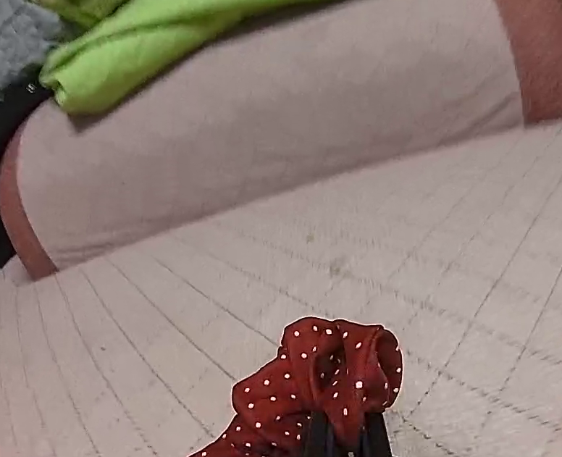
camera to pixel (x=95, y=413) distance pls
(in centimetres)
Roughly 28.6 centimetres.
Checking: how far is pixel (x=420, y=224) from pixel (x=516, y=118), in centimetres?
About 21.1 centimetres.
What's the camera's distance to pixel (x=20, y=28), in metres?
Approximately 0.578 metres.
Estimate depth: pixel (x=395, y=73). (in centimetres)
The camera is 42.9 centimetres from pixel (x=395, y=73).
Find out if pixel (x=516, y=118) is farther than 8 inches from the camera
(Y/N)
Y
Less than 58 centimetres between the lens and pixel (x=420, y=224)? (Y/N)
Y
